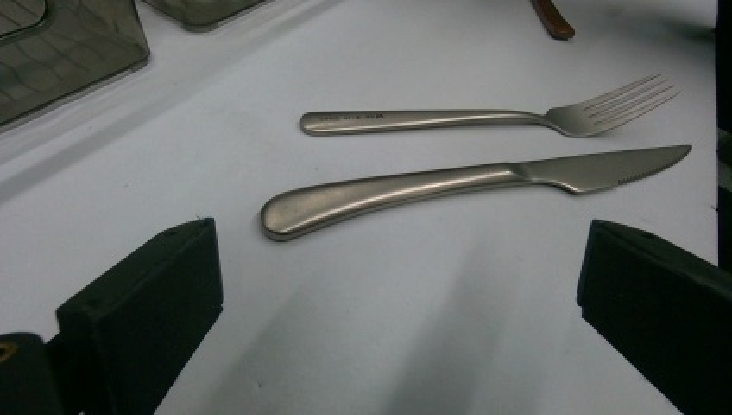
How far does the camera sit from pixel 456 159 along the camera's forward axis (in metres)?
0.17

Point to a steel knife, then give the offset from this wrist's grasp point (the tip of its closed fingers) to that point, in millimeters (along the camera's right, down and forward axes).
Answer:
(449, 184), offset (26, -17, 47)

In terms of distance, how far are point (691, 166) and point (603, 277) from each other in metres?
0.18

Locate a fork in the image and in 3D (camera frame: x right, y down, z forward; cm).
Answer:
[482,120], at (5.9, -4.4, 19.1)

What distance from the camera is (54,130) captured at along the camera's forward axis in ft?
0.49

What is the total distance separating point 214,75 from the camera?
18.4cm

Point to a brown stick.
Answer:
(553, 18)

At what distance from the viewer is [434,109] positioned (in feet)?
0.64

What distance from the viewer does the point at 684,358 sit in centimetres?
6.2

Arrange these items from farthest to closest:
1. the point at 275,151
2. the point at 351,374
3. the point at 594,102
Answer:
the point at 594,102 → the point at 275,151 → the point at 351,374

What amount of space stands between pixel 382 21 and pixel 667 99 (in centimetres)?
18.7

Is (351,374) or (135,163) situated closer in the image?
(351,374)

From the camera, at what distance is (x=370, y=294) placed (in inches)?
5.09

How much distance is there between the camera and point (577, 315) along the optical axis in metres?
0.14

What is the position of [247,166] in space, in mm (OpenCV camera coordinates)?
(-49, -17, 154)

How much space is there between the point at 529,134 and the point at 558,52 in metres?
0.10

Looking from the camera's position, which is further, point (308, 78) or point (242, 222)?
point (308, 78)

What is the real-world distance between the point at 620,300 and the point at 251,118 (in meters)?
0.15

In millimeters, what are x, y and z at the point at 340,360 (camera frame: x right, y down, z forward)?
(-8, 47, 115)

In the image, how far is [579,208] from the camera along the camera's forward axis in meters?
0.17
